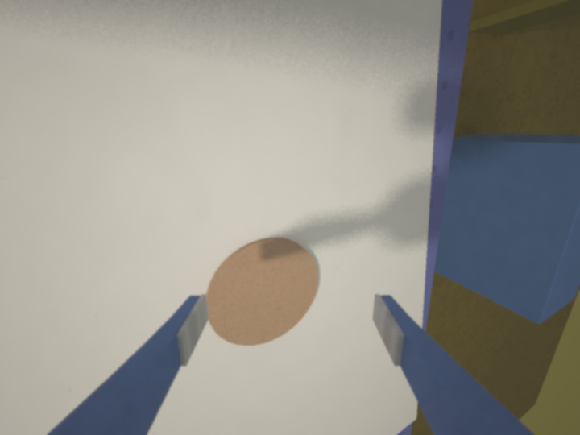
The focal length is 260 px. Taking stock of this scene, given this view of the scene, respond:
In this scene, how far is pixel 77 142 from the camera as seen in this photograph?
0.424ft

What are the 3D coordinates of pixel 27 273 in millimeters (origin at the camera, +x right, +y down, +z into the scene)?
(-137, 29, 135)

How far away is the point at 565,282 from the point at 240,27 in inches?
66.02

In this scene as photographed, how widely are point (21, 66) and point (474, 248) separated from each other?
168.5 centimetres

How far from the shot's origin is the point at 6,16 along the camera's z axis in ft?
0.352

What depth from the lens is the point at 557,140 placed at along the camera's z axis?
41.72 inches

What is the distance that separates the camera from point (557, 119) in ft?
6.205

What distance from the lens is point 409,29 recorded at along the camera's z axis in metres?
0.195

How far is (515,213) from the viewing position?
117.0cm

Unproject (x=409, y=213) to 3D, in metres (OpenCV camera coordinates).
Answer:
(0.118, -0.004, 0.257)

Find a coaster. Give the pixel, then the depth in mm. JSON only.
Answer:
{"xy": [261, 291], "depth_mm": 200}

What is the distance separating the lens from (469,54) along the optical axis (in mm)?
1311

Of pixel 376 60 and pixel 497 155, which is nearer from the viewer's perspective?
pixel 376 60

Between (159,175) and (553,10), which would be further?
(553,10)

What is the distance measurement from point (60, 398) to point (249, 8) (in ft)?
0.849

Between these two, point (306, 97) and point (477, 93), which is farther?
point (477, 93)

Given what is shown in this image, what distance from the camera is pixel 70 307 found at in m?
0.149

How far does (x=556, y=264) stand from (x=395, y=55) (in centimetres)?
139.6
